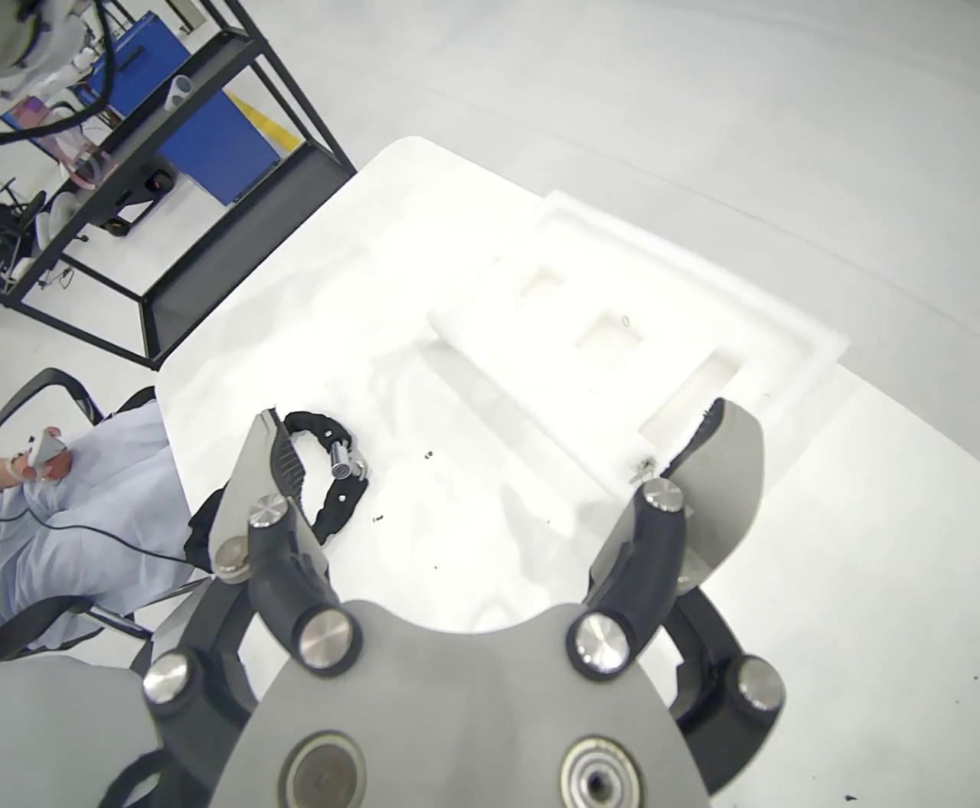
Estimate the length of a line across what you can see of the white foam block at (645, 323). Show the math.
Actual span ≈ 21.3 cm
Edge pixels: (545, 431), (705, 260)
Span in the image = √((705 - 545)² + (431 - 260)²) = 234 px
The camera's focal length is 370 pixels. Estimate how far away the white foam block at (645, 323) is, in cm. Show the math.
Depth = focal length × actual span / span in the image = 370 × 21.3 / 234 = 33.7 cm
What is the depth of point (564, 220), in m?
0.388
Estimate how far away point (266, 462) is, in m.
0.098
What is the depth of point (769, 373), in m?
0.275
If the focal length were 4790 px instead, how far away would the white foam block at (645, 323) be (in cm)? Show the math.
Depth = focal length × actual span / span in the image = 4790 × 21.3 / 234 = 436.0 cm
